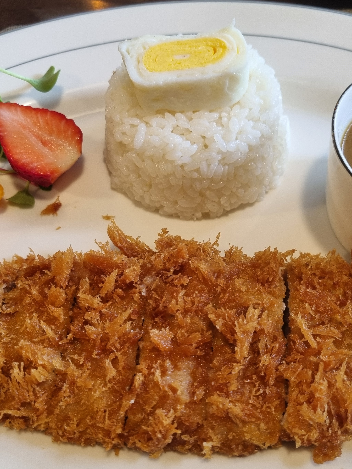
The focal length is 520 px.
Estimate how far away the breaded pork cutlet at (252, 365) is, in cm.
18.8
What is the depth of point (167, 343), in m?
0.181
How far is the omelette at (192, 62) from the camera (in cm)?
21.3
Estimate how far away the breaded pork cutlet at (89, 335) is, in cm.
19.1
